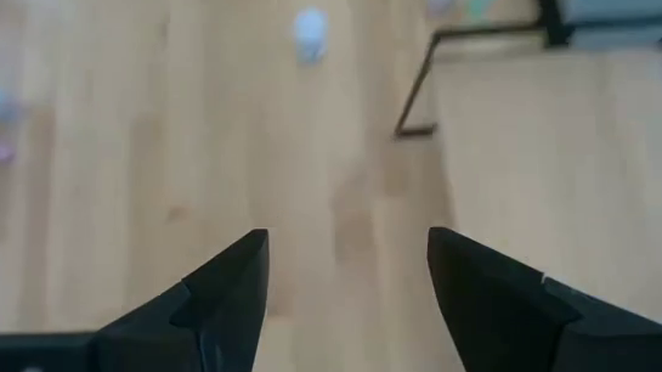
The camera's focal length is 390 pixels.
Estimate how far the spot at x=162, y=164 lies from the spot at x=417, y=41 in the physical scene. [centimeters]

Approximately 35.0 centimeters.

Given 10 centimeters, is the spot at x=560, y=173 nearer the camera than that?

No.

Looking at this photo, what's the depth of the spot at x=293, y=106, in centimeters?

The depth is 47.7 centimeters.

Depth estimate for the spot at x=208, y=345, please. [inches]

2.4 inches or so.

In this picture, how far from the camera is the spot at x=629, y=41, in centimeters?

Close to 33.8 centimeters.

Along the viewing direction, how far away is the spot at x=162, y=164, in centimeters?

Looks like 45.8 centimeters.

